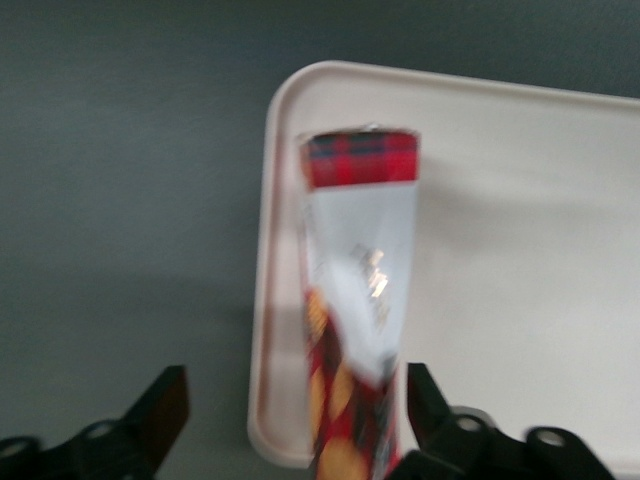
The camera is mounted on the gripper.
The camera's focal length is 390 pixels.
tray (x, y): (x=520, y=251)
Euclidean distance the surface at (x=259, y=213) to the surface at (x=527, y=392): 22.6 cm.
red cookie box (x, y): (x=360, y=260)
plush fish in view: No.
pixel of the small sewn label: Small sewn label not found.
